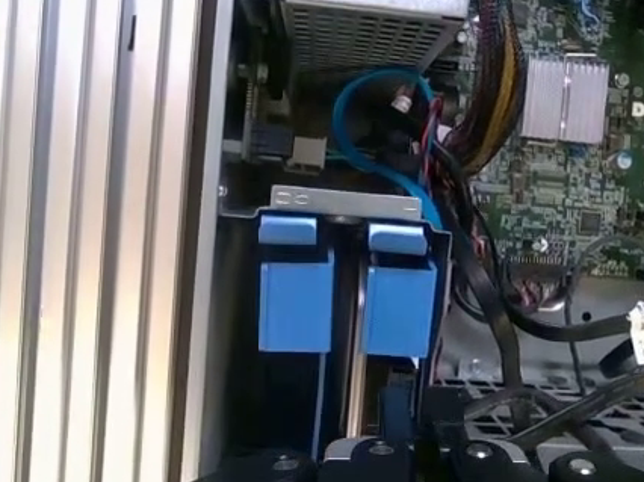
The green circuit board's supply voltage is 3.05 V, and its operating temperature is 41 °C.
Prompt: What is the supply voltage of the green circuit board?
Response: 3.05 V

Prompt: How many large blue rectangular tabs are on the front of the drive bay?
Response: There are two large blue rectangular tabs.

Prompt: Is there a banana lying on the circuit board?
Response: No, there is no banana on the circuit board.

Prompt: How far away does the disk at (398, 308) sit from the point where this was shot, in millimetres? No need to be exact. Number only.
Response: 176

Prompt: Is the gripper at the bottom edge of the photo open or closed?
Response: It looks closed.

